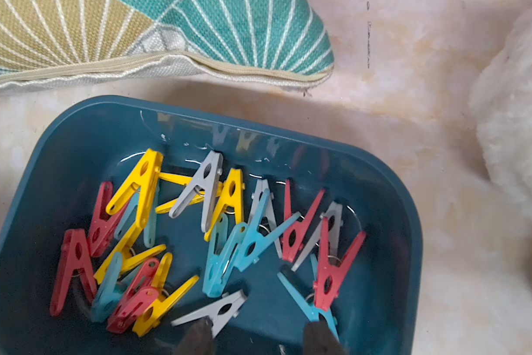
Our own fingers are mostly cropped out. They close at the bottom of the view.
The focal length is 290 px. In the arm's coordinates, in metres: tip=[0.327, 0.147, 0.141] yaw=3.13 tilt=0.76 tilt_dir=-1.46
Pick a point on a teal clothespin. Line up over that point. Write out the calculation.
Teal clothespin: pixel (311, 308)
Going straight down, the gripper lands at: (275, 306)
Error right in the image ~ 0.025 m
Error up in the image ~ -0.001 m
Image right, in the arm's axes = (cos(yaw), sin(yaw)) = (cos(3.13), sin(3.13)) = (-1.000, 0.012)
Image up, in the arm's axes = (-sin(yaw), cos(yaw)) = (-0.012, -1.000)
Move = error right * image right + error up * image up = 0.025 * (-1.000, 0.012) + (-0.001) * (-0.012, -1.000) = (-0.025, 0.001) m
Goal = tip + move = (0.327, 0.147) + (-0.025, 0.001) = (0.302, 0.148) m
Distance to move = sqrt((-0.025)**2 + 0.001**2) = 0.025 m
Lined up to begin with (within 0.02 m)? 0.025 >= 0.02, so no
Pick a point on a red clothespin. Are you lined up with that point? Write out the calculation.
Red clothespin: pixel (75, 261)
Going straight down, the gripper lands at: (275, 306)
Error right in the image ~ -0.148 m
Error up in the image ~ 0.028 m
Image right, in the arm's axes = (cos(yaw), sin(yaw)) = (cos(3.13), sin(3.13)) = (-1.000, 0.012)
Image up, in the arm's axes = (-sin(yaw), cos(yaw)) = (-0.012, -1.000)
Move = error right * image right + error up * image up = -0.148 * (-1.000, 0.012) + 0.028 * (-0.012, -1.000) = (0.148, -0.030) m
Goal = tip + move = (0.327, 0.147) + (0.148, -0.030) = (0.475, 0.117) m
Distance to move = sqrt(0.148**2 + (-0.030)**2) = 0.151 m
Lined up (within 0.02 m)? 0.151 >= 0.02, so no
